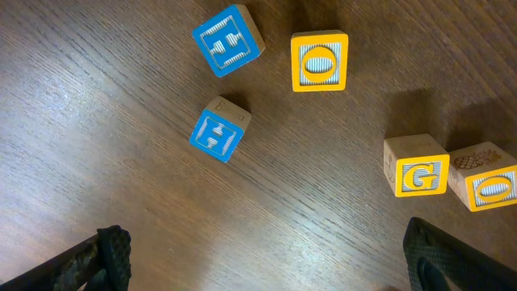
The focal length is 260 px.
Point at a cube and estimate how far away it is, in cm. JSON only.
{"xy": [483, 166], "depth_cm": 16.4}
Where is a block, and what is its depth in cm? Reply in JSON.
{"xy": [415, 156], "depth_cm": 16.3}
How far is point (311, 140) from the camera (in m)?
0.200
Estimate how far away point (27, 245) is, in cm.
32.1
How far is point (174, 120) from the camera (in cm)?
21.0
